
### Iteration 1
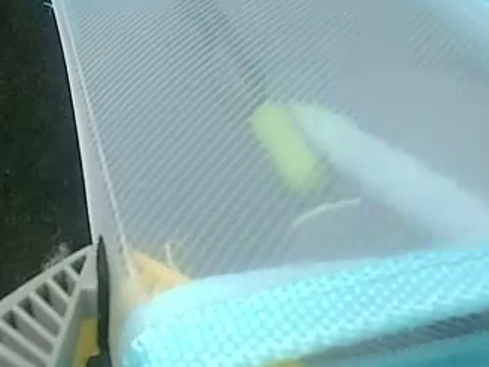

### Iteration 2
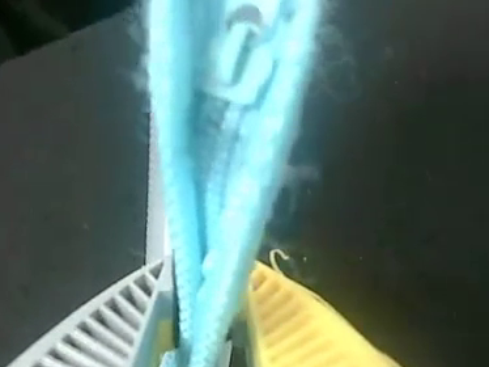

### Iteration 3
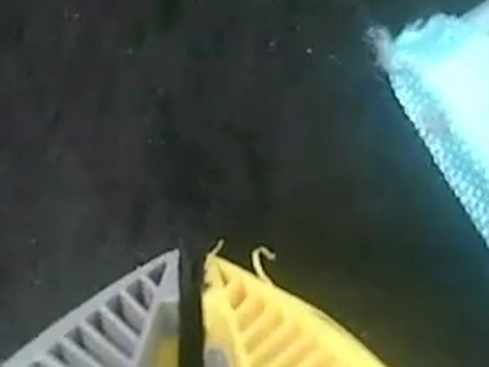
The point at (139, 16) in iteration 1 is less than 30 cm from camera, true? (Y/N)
Y
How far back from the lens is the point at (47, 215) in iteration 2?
about 35.7 cm
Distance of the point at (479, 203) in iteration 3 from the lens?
about 12.1 cm
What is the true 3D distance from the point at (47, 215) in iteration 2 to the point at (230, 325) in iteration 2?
about 27.0 cm
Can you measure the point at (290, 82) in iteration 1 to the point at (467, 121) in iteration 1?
about 5.7 cm
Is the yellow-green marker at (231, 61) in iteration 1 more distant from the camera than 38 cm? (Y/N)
N
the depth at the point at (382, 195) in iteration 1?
about 20.2 cm
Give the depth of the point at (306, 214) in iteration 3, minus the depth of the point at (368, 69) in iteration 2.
-24.3 cm
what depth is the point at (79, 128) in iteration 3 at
about 14.0 cm
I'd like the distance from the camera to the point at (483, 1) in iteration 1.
about 25.2 cm
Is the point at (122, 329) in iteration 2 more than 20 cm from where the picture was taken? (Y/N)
N
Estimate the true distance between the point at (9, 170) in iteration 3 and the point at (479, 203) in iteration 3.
about 8.0 cm
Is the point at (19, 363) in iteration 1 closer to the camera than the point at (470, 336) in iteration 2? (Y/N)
Y
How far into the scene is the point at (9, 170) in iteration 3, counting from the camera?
about 14.1 cm
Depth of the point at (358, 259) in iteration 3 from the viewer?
about 13.4 cm
